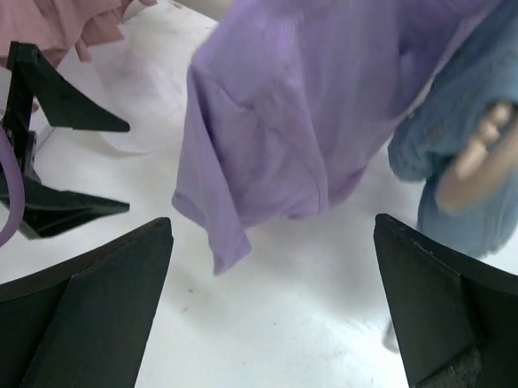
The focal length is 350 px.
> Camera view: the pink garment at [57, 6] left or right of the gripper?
I'd say left.
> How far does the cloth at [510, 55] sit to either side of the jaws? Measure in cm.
It comes to 14.4cm right.
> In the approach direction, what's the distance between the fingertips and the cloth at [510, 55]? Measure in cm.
Approximately 11.2cm.
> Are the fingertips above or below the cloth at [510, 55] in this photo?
In the photo, the fingertips are below the cloth at [510, 55].
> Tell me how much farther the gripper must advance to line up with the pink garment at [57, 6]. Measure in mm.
About 304mm, forward only.
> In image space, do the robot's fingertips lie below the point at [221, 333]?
No.
